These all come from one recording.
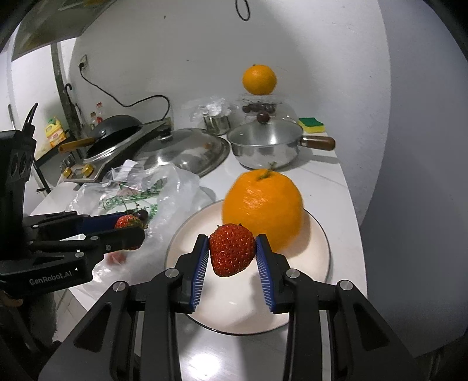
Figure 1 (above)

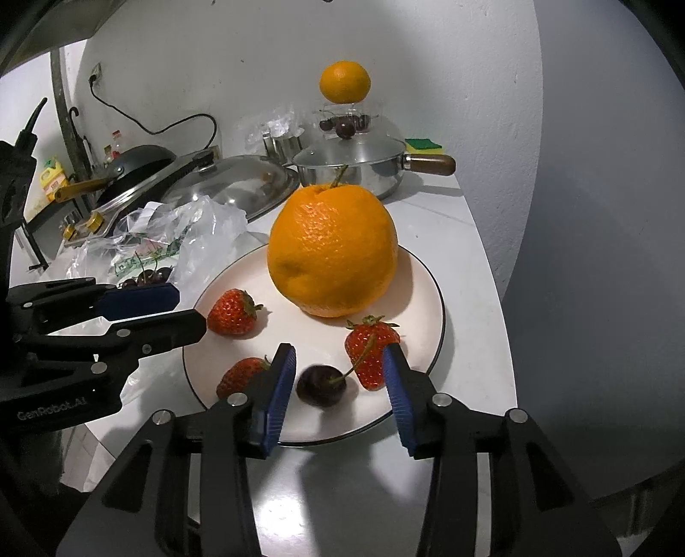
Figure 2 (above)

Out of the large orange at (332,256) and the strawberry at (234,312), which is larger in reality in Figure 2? the large orange
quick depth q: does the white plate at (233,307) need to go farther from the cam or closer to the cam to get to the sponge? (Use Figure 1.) farther
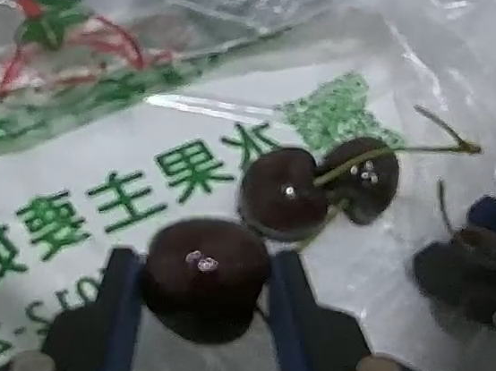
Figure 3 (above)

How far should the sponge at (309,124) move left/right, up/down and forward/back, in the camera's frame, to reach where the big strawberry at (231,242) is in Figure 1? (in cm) left by 24.0 cm, down by 23.7 cm, back by 38.3 cm
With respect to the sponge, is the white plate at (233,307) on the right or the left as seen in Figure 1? left
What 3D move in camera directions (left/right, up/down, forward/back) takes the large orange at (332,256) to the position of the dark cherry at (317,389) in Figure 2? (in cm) left by 0.7 cm, down by 6.6 cm, back by 2.7 cm
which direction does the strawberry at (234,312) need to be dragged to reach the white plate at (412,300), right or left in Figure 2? right
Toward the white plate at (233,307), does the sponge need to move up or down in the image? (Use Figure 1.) down
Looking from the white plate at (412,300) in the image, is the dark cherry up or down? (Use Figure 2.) down
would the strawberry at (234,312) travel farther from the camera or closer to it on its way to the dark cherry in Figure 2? closer
